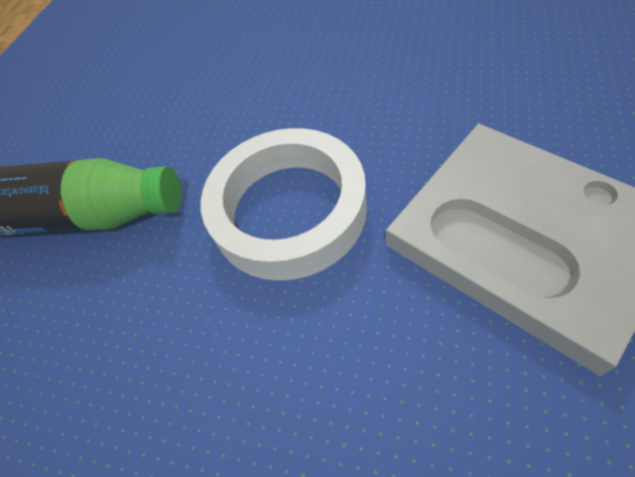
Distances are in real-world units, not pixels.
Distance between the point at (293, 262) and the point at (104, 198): 127 mm
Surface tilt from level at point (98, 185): 31°
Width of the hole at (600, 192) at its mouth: 17 mm
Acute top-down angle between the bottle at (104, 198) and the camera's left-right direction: 2°
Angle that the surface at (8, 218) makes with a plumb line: 21°
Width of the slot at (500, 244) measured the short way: 36 mm
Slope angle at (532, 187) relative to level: 0°
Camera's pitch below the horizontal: 57°
